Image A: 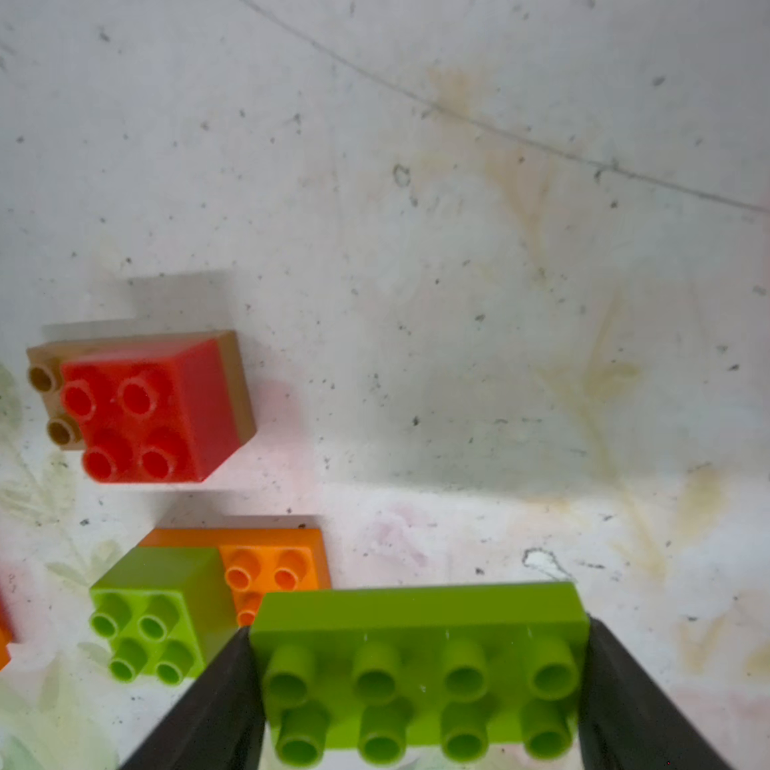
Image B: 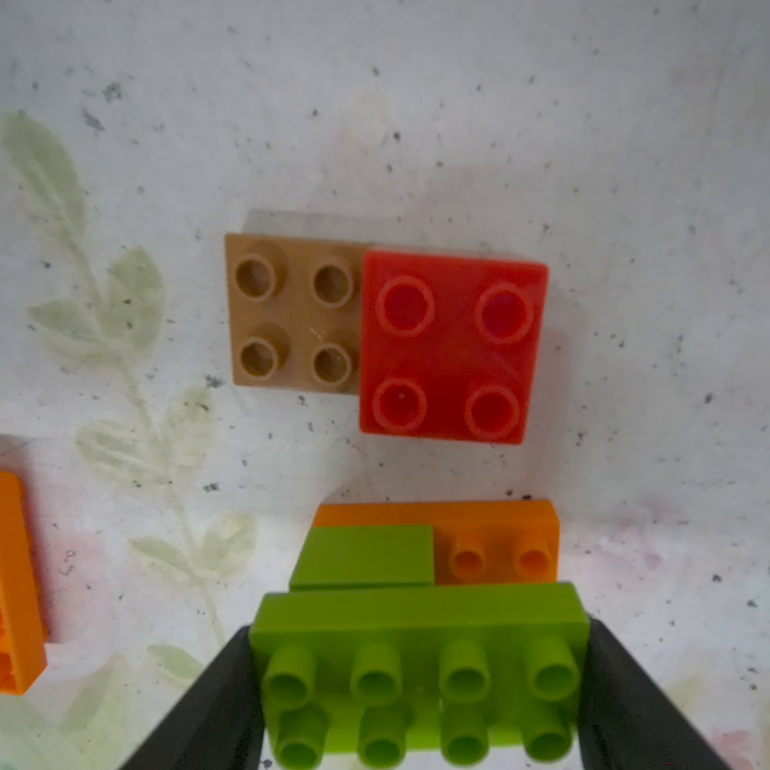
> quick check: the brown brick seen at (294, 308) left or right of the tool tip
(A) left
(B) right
(A) left
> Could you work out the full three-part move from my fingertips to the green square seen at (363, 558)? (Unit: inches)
Left by 0.5 in, up by 0.4 in and forward by 0.5 in
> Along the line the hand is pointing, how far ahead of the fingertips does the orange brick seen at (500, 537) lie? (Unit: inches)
0.9 in
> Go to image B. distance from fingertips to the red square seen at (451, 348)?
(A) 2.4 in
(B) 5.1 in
(A) 2.4 in
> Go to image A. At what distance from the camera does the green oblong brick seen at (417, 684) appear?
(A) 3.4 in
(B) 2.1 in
(A) 3.4 in
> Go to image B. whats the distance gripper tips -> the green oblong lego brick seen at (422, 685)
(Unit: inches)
0.4 in
